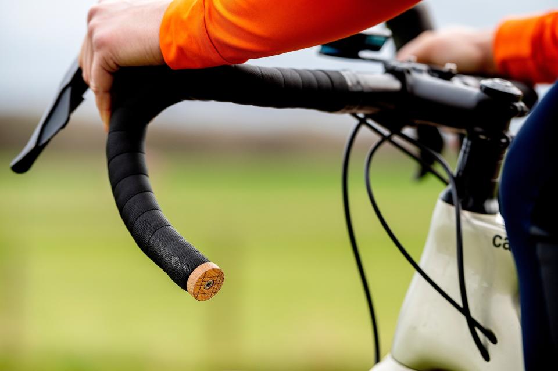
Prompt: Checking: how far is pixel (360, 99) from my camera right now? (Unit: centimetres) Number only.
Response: 85.7

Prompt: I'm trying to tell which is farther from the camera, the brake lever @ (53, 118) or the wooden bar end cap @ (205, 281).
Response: brake lever

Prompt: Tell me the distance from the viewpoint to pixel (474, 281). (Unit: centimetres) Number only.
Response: 86.3

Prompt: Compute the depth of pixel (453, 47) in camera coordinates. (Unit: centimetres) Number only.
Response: 113.8

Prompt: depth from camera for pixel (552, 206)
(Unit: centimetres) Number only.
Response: 70.6

